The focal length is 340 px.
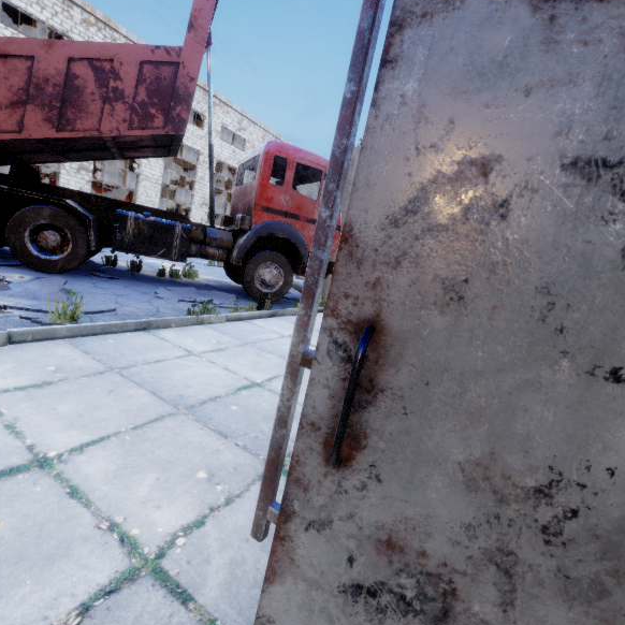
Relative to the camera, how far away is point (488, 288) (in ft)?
2.79

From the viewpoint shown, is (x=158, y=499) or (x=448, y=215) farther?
(x=158, y=499)

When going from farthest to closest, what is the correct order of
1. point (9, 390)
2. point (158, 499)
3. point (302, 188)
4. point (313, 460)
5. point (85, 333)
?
point (302, 188), point (85, 333), point (9, 390), point (158, 499), point (313, 460)

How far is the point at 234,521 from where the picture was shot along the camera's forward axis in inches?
76.5

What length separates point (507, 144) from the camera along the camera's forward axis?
805 millimetres

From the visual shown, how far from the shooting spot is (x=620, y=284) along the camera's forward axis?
2.48 feet

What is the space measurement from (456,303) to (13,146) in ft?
28.9

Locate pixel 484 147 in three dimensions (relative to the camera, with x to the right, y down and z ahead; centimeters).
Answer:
(42, -40, 82)

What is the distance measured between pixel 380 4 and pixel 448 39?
0.83 m

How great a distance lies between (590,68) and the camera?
2.42 feet

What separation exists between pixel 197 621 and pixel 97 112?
758 centimetres

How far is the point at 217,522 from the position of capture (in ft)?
6.27

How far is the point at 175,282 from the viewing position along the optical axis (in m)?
8.78

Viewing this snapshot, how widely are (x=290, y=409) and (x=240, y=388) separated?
204cm

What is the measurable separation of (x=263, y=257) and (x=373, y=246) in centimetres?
746

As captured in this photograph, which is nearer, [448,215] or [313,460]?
[448,215]

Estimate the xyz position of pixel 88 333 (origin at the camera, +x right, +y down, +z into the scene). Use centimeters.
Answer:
(-265, 25, 411)

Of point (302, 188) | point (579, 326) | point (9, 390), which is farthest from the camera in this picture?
point (302, 188)

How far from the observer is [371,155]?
36.1 inches

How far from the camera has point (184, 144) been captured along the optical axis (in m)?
25.0

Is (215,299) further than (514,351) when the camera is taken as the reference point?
Yes

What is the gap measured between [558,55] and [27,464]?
2.94 meters

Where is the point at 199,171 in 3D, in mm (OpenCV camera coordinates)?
(-8693, -10858, 26471)
